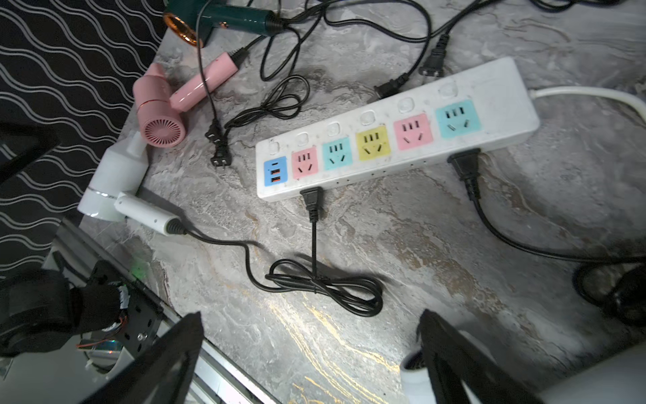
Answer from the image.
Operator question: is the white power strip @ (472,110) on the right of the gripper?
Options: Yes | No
Yes
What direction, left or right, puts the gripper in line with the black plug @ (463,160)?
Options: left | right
right
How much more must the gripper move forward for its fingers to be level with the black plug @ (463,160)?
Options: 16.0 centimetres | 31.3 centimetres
16.0 centimetres
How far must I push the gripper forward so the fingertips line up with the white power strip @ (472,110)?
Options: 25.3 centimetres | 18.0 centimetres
18.0 centimetres
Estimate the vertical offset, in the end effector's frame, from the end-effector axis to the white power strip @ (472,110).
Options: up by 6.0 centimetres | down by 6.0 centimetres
up by 6.0 centimetres
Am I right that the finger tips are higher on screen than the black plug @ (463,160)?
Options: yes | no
no
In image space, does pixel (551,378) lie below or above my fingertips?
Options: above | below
below
